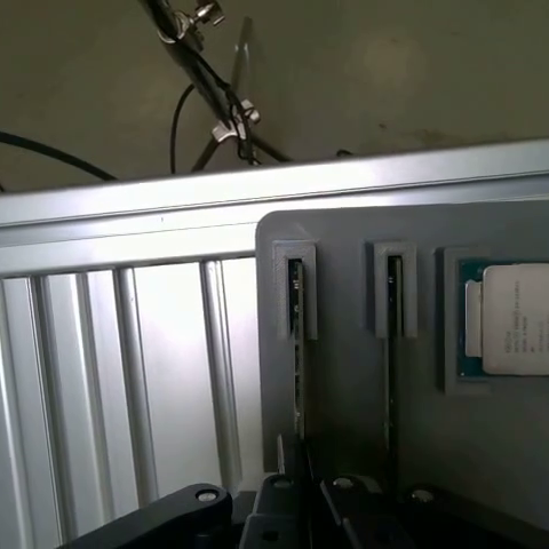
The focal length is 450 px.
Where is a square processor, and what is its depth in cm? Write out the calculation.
Pixel: (531, 315)
Opposite edges: (531, 262), (531, 375)
Span in the image = 375 − 262 = 113 px
Actual span ≈ 4.3 cm
Depth = focal length × actual span / span in the image = 450 × 4.3 / 113 = 17.1 cm
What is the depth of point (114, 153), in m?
1.08
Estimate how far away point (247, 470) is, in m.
0.20
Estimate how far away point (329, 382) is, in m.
0.19
